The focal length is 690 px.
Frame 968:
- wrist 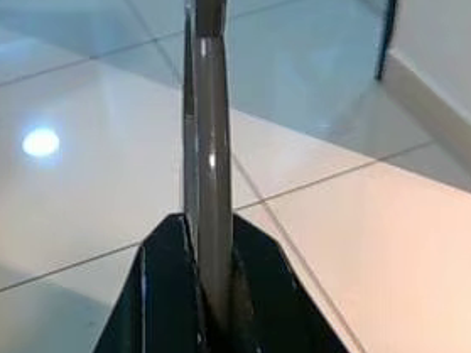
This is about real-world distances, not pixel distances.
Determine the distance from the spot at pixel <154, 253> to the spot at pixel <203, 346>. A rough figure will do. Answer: 16 mm
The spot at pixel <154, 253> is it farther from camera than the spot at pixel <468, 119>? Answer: nope
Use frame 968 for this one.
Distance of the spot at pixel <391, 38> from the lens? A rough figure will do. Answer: 1374 mm
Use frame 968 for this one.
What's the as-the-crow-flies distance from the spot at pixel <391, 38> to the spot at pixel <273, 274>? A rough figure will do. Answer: 1349 mm
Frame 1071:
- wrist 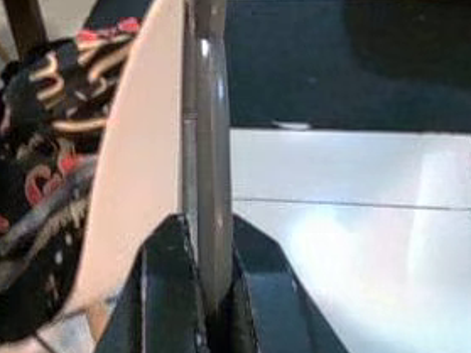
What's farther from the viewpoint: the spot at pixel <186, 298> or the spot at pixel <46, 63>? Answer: the spot at pixel <46, 63>
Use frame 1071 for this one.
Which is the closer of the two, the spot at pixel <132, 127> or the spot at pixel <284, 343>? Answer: the spot at pixel <284, 343>
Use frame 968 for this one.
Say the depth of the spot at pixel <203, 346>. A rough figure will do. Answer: 74 mm
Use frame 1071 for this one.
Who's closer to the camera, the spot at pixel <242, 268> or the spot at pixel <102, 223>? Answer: the spot at pixel <242, 268>
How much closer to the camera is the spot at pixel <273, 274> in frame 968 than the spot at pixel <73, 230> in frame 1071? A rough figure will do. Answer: 473 mm
